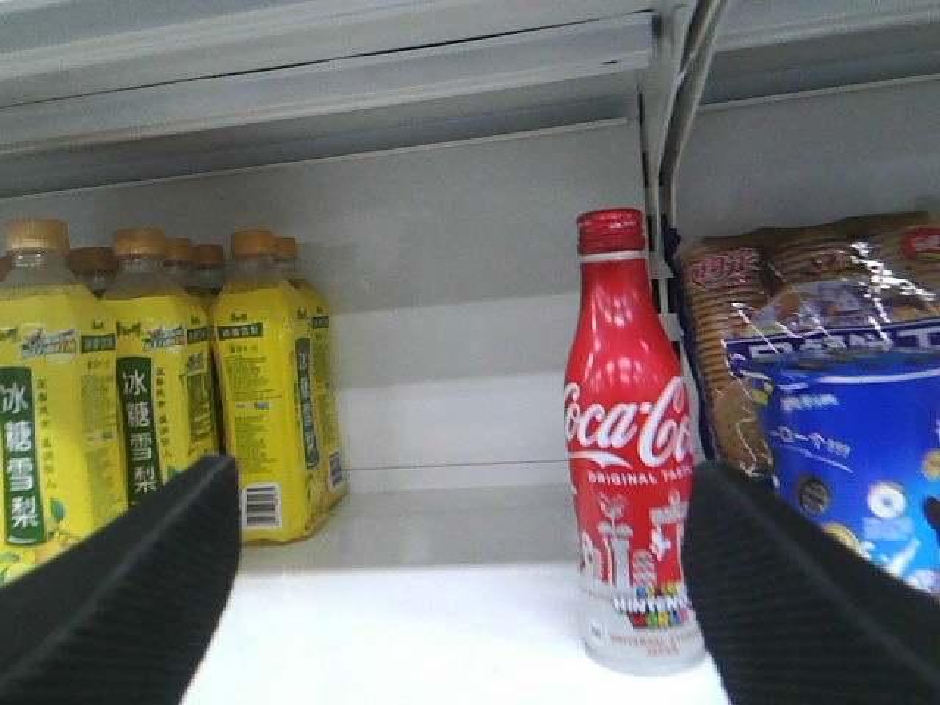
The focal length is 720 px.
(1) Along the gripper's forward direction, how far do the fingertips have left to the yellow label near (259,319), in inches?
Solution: 13.9
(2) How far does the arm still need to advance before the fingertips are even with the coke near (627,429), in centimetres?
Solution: 15.0
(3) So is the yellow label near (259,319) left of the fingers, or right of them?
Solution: left
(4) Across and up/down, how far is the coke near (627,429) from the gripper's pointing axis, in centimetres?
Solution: right by 6.4; down by 6.9
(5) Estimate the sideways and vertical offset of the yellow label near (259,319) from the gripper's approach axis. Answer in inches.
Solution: left by 5.4; down by 3.8
